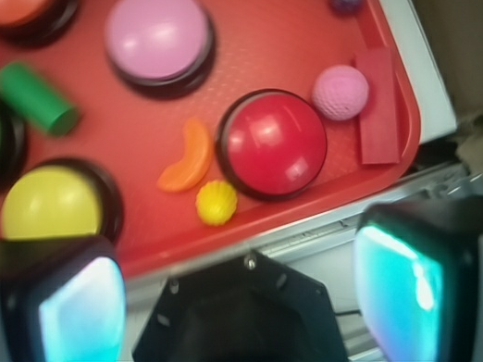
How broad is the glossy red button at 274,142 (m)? around 0.081 m
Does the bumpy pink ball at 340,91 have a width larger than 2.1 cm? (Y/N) Y
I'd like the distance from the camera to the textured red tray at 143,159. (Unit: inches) around 9.6 in
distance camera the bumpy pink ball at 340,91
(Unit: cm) around 21.8 cm
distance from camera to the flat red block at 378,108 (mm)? around 235 mm
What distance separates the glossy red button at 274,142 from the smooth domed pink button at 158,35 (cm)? around 11.2 cm
